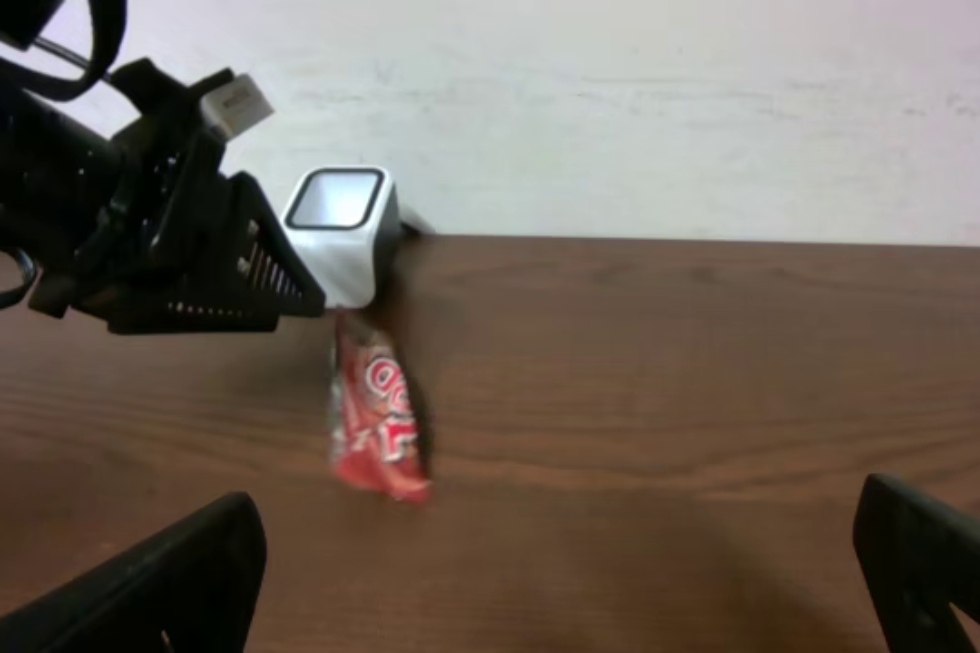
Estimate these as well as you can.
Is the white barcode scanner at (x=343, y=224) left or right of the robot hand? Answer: Left, no doubt.
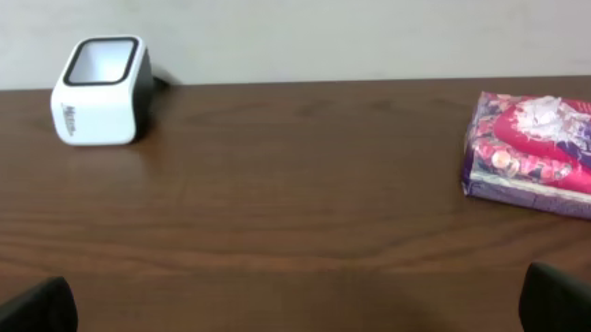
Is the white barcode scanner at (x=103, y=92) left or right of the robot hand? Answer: Left, no doubt.
